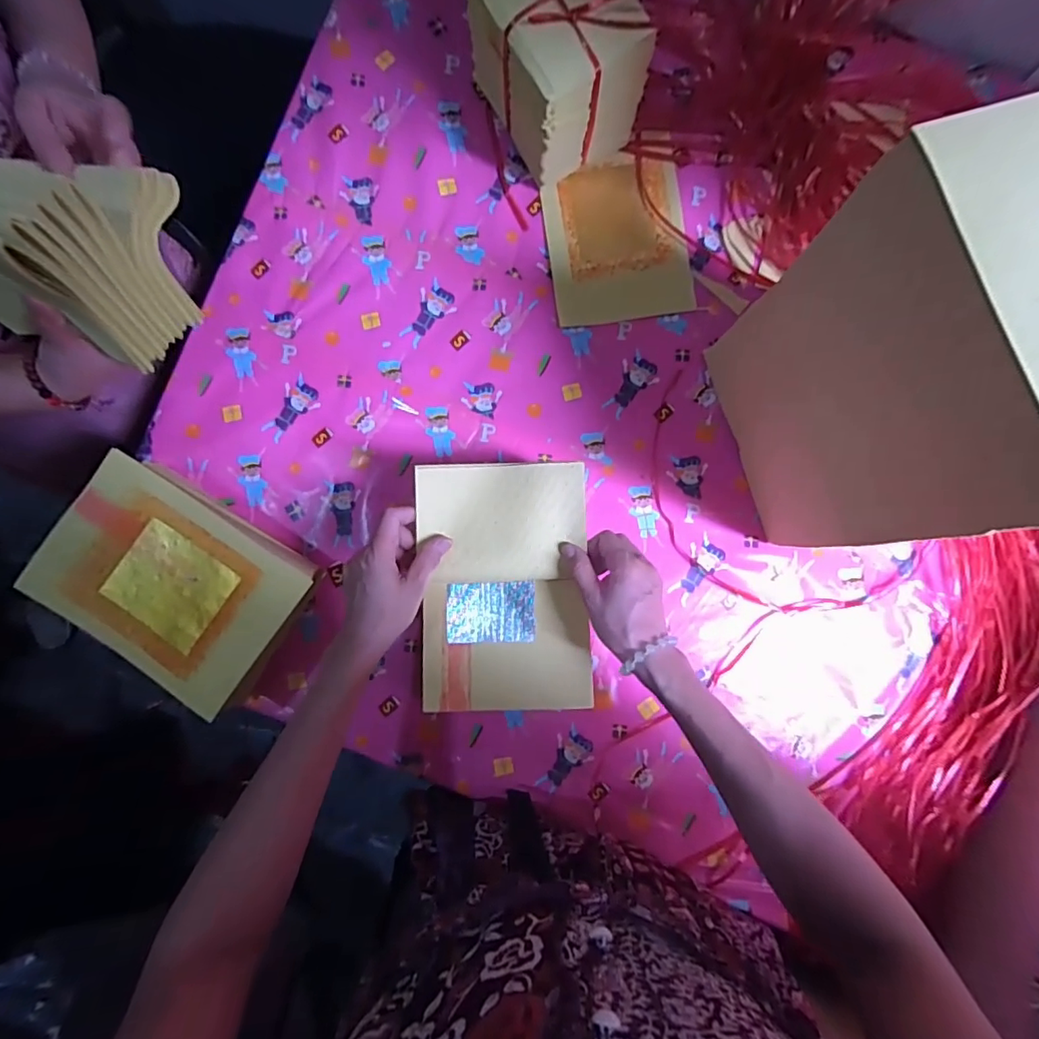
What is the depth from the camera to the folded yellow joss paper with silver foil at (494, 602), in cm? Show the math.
Opposite edges: (504, 464), (504, 711)
Actual size across the line of sight ~ 23.3 cm
Apparent size = 711 - 464 = 247 px
Focal length ~ 530 px
Depth = focal length * actual size / apparent size = 530 * 23.3 / 247 = 50.0 cm
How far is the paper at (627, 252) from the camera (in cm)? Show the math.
Opposite edges: (605, 163), (628, 321)
Actual size across the line of sight ~ 18.4 cm
Apparent size = sqrt((628 - 605)**2 + (321 - 163)**2) = 160 px
Depth = focal length * actual size / apparent size = 530 * 18.4 / 160 = 61.0 cm
